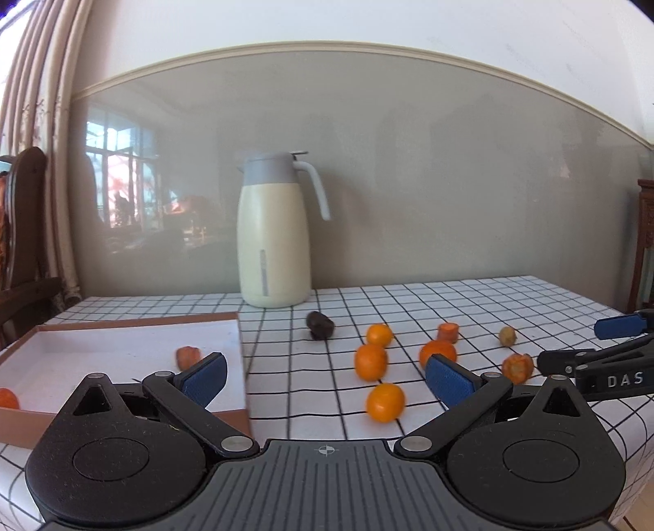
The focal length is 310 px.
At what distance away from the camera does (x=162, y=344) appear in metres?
0.360

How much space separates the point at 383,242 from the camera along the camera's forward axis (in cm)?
66.8

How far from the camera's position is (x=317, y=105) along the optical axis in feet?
1.929

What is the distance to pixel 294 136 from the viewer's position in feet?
1.972

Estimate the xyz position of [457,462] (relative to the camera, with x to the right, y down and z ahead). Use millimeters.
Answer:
(27, 38, 52)

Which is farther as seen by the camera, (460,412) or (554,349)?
(554,349)

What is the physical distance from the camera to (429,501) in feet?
0.140

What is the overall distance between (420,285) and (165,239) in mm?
582

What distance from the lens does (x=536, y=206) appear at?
681 millimetres

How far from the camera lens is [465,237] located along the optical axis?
0.683m

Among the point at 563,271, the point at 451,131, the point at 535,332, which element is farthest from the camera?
the point at 563,271

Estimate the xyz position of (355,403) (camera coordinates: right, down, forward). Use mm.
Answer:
(27, 114, 273)

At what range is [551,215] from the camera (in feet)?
2.266

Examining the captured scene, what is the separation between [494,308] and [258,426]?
0.445m

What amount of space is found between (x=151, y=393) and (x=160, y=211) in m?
0.654

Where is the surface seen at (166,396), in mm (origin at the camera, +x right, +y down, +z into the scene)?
(-48, 34, 77)

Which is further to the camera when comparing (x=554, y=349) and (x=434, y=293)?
(x=434, y=293)

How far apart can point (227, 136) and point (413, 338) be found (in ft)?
1.798

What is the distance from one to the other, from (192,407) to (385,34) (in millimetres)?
830

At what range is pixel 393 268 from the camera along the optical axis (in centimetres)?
68.3

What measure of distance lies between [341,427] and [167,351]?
0.252 meters

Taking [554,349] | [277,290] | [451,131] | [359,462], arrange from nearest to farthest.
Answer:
[359,462] → [554,349] → [277,290] → [451,131]
